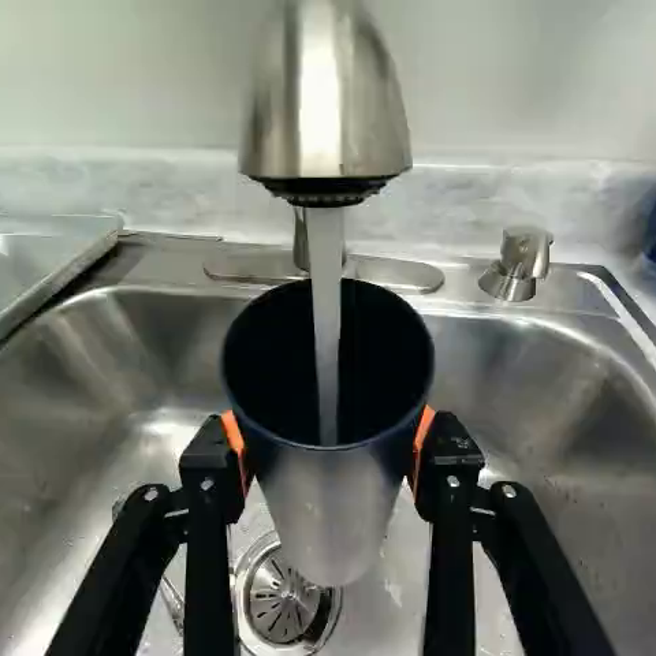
1. Roughly where is the faucet relative to the camera, in cm? Use x right, y up, z forward for the axes and give x, y, z.
(18.0, 6.1, 31.9)
2. Tell me the coordinates of the drain in the camera's frame of reference, where the axes are x right, y up, z forward, in cm.
(-3.7, -27.2, 32.1)
